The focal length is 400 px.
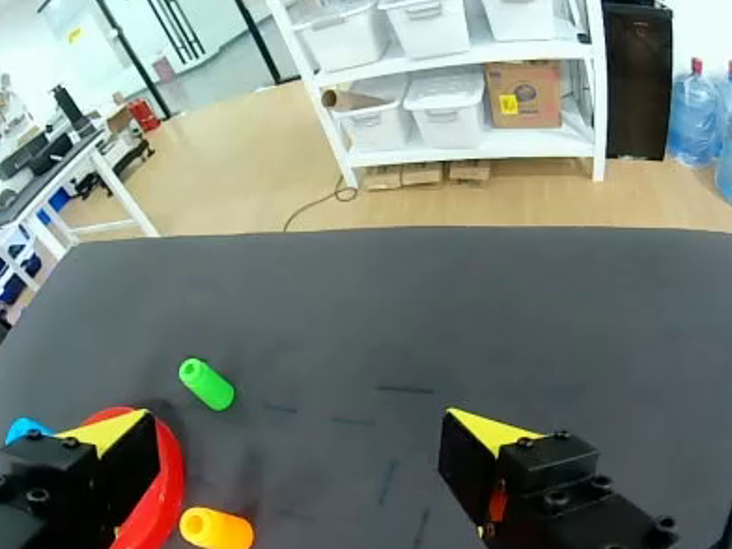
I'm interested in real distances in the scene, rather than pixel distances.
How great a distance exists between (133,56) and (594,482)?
15.571 ft

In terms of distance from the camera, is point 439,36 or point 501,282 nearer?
point 501,282

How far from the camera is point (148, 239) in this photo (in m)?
0.575

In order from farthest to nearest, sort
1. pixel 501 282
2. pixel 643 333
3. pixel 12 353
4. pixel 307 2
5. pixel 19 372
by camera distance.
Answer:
pixel 307 2 > pixel 12 353 > pixel 19 372 > pixel 501 282 > pixel 643 333

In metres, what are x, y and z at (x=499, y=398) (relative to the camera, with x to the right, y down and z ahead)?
(0.100, 0.089, 0.268)

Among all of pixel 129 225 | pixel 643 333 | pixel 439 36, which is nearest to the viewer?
pixel 643 333

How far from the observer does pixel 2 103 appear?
103.86 inches

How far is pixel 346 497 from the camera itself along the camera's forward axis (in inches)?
9.75

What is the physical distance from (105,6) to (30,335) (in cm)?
431.6

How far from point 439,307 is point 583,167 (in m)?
1.486

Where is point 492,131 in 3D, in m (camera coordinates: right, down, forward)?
(0.542, -0.593, 1.528)

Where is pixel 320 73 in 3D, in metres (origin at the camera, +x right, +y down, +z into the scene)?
(-0.155, -0.769, 1.367)

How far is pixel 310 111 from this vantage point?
2557 mm

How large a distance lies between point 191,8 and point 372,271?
12.825ft

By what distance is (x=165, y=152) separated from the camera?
9.922ft

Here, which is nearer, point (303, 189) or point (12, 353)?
point (12, 353)

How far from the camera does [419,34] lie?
114.0cm

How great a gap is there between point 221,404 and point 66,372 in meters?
0.300

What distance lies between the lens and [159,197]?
7.909 feet

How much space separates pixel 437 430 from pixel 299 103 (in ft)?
9.450

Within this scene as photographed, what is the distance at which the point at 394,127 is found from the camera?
151.4cm

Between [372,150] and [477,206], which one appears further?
[372,150]

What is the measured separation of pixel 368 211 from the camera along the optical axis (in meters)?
1.634
